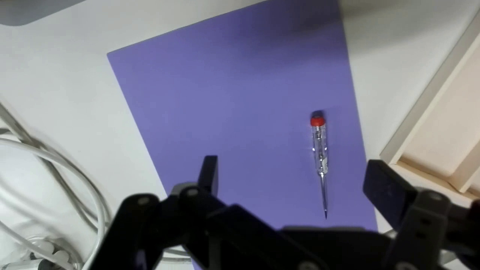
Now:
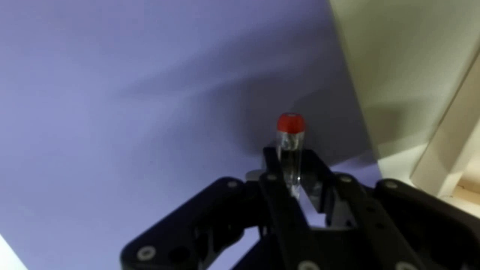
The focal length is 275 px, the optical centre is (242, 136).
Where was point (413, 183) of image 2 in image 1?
[380, 158]
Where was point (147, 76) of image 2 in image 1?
[250, 84]
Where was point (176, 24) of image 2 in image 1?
[270, 60]
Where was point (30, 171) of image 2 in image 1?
[176, 126]
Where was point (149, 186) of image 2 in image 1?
[238, 142]
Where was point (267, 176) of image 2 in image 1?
on the gripper
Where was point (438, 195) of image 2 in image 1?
[389, 163]
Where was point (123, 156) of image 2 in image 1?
[228, 124]
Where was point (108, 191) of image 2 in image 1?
[215, 142]
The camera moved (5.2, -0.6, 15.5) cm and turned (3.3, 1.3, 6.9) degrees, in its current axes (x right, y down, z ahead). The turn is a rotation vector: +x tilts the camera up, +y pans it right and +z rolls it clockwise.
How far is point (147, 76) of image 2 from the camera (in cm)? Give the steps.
Match in image 1: (250, 84)
Lens distortion: small
Without the rotation = (250, 84) rotated by (-3.3, -1.3, -6.9) degrees = (238, 100)
Disparity in x = 238 − 147 = 91 px
Pixels from centre = 238 − 242 = -4 px
Depth = (focal length × move right − pixels from centre × move ahead) / disparity = (275 × 5.2 − (-4) × 15.5) / 91 = (1430 − (-62)) / 91 = 1492 / 91 = 16.4 cm
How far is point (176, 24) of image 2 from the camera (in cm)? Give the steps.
Match in image 1: (270, 60)
Lens distortion: small
Without the rotation = (270, 60) rotated by (-3.3, -1.3, -6.9) degrees = (255, 74)
Disparity in x = 255 − 176 = 79 px
Pixels from centre = 255 − 242 = 13 px
Depth = (focal length × move right − pixels from centre × move ahead) / disparity = (275 × 5.2 − 13 × 15.5) / 79 = (1430 − 201.5) / 79 = 1228.5 / 79 = 15.6 cm
